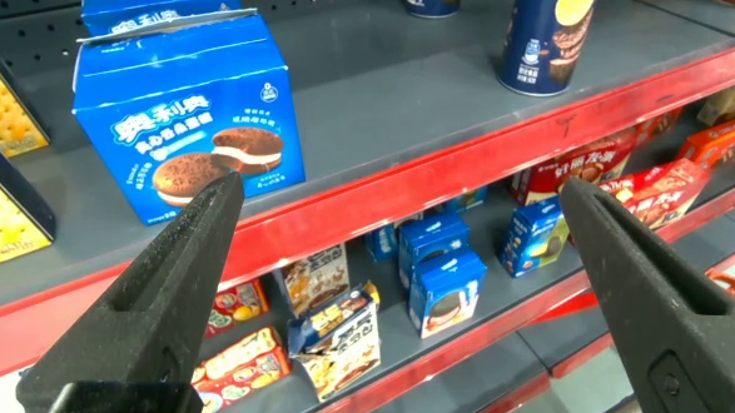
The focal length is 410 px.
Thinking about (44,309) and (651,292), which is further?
(44,309)

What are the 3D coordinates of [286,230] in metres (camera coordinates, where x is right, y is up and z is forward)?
(-0.055, -0.017, 0.280)

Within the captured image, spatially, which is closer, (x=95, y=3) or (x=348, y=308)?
(x=95, y=3)

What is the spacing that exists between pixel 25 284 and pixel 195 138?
0.129 m

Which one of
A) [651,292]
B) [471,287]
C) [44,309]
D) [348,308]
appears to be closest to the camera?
[651,292]

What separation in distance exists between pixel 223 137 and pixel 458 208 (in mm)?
609

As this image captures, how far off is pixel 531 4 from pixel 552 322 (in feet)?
3.050

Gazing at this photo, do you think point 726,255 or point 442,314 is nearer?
point 442,314

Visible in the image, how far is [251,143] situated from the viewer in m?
0.250

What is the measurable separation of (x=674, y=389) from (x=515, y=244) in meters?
0.623

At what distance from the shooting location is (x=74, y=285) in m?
0.238

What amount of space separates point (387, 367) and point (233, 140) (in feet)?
1.538

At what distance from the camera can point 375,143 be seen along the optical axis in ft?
1.032

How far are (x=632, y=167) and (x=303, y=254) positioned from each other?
2.885 ft

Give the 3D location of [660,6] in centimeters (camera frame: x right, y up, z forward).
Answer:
(36.4, 24.8, 50.2)

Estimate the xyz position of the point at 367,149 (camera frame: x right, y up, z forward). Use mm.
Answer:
(0, 43, 309)

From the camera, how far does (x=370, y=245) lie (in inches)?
28.50

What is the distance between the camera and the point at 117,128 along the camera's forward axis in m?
0.213

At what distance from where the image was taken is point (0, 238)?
9.24 inches

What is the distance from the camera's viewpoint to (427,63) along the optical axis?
408 mm

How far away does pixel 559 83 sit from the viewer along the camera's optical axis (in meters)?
0.353

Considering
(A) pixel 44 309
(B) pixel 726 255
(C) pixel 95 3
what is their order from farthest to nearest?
(B) pixel 726 255 > (C) pixel 95 3 > (A) pixel 44 309

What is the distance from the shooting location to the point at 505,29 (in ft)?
1.521
